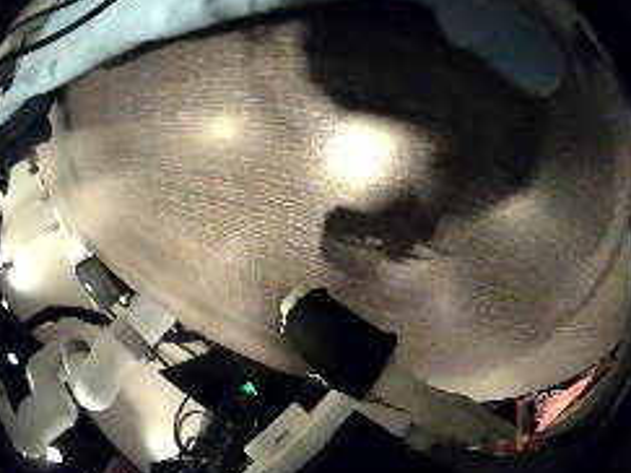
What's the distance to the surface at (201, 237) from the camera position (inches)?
Approximately 4 in

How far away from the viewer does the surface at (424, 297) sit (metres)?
Approximately 0.08 m

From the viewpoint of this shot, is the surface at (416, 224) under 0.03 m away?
No

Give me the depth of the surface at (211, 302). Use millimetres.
Approximately 142 mm

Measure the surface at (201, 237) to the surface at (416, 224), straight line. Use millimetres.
Approximately 110 mm

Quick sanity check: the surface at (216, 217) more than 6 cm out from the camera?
Yes

